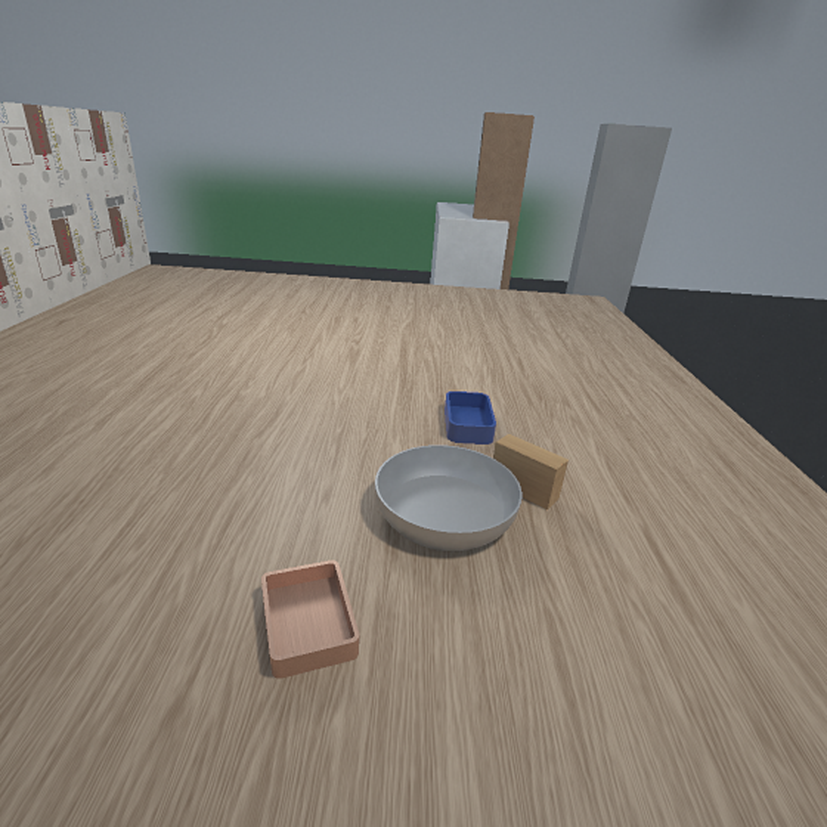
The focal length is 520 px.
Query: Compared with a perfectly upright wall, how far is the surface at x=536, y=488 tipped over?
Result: 0 deg.
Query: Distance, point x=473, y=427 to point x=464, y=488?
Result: 99 mm.
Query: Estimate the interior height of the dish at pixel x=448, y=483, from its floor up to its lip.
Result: 31 mm.
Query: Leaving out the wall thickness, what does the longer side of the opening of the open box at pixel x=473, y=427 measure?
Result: 89 mm.
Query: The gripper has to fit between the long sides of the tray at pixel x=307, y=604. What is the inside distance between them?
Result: 54 mm.
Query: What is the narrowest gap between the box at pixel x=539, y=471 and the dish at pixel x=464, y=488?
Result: 5 mm.
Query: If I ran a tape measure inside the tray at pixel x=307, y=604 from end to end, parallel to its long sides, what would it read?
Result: 74 mm.
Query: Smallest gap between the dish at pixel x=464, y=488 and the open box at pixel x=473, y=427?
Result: 64 mm.
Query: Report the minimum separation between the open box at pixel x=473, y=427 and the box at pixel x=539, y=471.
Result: 59 mm.
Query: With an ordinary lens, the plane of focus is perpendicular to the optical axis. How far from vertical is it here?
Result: 28 deg.
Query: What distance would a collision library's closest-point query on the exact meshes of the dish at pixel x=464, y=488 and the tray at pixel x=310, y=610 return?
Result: 65 mm.
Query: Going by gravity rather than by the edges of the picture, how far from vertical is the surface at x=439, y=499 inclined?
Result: 90 deg.
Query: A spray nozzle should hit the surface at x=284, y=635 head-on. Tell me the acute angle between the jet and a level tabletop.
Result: 90 deg.
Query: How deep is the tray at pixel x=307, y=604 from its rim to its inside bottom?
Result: 15 mm.
